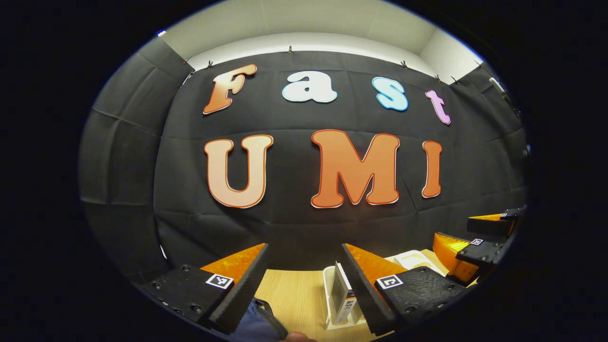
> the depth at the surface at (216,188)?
Its depth is about 53.2 centimeters.
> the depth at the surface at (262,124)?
Its depth is about 51.1 centimeters.
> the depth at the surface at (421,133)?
Its depth is about 47.4 centimeters.
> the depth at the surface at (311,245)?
Its depth is about 53.5 centimeters.
